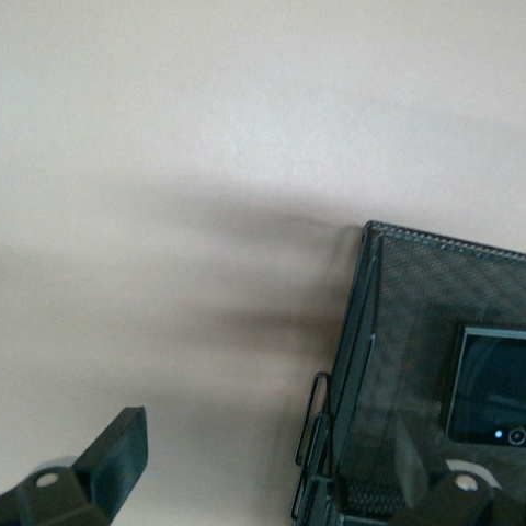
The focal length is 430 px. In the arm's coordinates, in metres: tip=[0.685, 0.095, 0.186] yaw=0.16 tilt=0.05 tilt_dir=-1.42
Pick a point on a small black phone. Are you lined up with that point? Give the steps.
Small black phone: at (510, 387)
Where the gripper would land: (287, 299)
Error right in the image: about 0.147 m
Error up in the image: about -0.041 m
Image right, in the arm's axes = (cos(yaw), sin(yaw)) = (cos(0.16), sin(0.16)) = (0.987, 0.159)
Image up, in the arm's axes = (-sin(yaw), cos(yaw)) = (-0.159, 0.987)
Move = error right * image right + error up * image up = 0.147 * (0.987, 0.159) + (-0.041) * (-0.159, 0.987) = (0.152, -0.017) m
Target = tip + move = (0.685, 0.095) + (0.152, -0.017) = (0.837, 0.078) m
Distance to move = sqrt(0.152^2 + (-0.017)^2) = 0.153 m
Lined up (within 0.02 m)? 0.153 >= 0.02, so no
